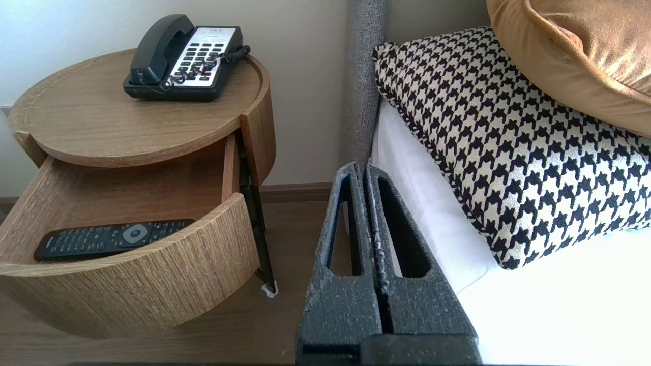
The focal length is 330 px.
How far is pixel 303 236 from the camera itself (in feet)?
3.441

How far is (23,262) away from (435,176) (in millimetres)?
534

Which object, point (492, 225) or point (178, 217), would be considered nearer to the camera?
point (492, 225)

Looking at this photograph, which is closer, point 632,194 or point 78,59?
point 632,194

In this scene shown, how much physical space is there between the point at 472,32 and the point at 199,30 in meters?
0.489

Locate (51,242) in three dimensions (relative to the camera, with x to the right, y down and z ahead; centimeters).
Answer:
(-37.4, 7.6, 44.0)

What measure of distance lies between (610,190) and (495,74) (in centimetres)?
15.8

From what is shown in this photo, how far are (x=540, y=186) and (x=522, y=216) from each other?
32 mm

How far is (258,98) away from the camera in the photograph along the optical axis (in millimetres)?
526

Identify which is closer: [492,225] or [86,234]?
[492,225]

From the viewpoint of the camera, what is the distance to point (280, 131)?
980 millimetres

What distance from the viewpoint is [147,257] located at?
0.308 m

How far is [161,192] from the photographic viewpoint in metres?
0.525

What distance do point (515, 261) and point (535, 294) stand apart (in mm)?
81

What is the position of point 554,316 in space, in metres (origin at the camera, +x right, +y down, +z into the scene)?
(0.213, 0.121, 0.301)

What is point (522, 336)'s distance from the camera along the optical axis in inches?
11.52

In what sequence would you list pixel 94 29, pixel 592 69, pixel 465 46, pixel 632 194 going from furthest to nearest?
pixel 94 29 → pixel 465 46 → pixel 632 194 → pixel 592 69

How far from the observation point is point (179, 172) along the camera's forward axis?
56.0 cm

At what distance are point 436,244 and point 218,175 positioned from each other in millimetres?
368

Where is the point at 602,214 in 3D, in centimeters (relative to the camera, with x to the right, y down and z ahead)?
(23.4, 2.3, 27.3)

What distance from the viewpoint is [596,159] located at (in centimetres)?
28.7

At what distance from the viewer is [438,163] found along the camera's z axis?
36.8 centimetres

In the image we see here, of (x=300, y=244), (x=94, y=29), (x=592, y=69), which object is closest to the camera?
(x=592, y=69)
